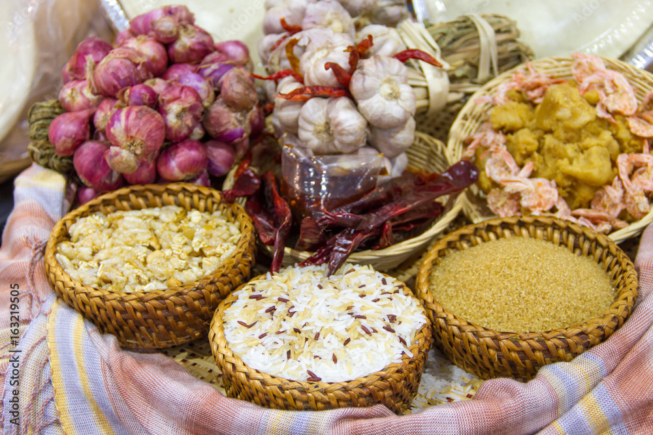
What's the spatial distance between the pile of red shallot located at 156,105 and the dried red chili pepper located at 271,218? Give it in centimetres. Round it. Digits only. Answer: 11
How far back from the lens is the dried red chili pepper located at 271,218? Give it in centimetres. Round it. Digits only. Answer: 44
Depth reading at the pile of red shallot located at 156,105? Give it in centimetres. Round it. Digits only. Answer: 43
